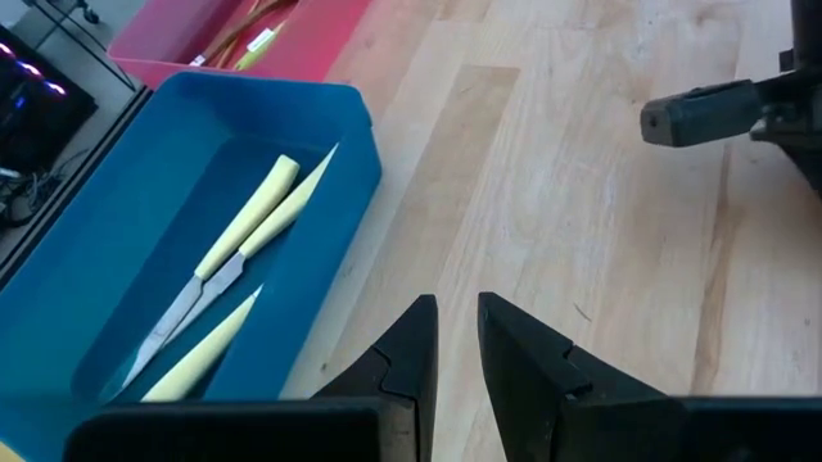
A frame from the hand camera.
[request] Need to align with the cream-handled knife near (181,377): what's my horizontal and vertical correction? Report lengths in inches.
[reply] left: 6.1 and down: 4.5
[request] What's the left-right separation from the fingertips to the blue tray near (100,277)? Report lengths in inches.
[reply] left: 9.8
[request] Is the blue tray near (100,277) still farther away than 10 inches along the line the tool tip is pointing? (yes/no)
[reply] no
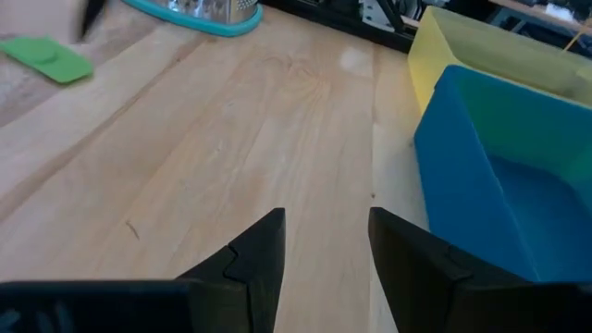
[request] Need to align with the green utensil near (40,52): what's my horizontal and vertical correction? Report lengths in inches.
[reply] left: 7.9 and up: 2.3
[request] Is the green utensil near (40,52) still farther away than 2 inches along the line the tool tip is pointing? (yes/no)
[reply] yes
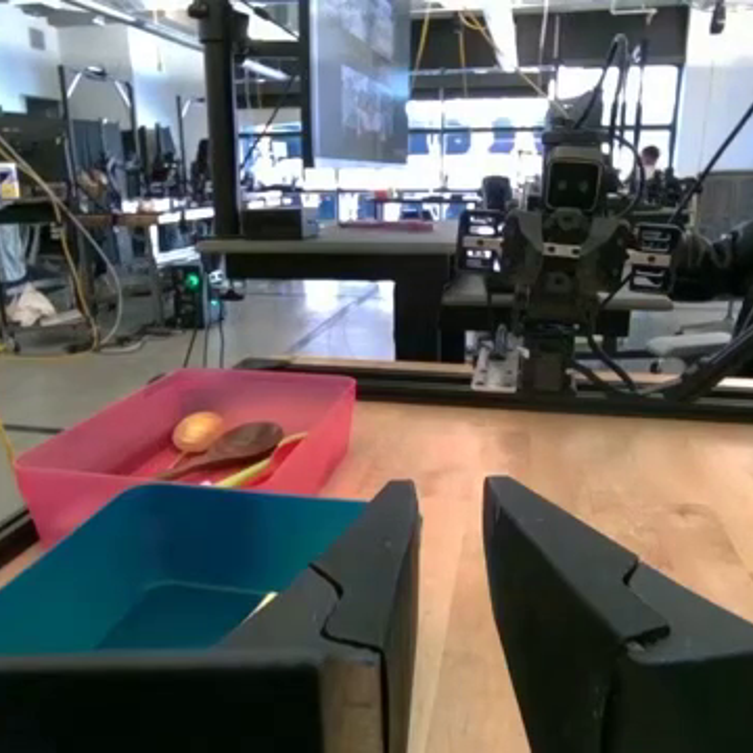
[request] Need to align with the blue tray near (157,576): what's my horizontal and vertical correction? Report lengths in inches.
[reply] left: 5.9 and down: 8.0
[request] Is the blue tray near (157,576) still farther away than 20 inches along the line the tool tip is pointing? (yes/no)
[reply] no
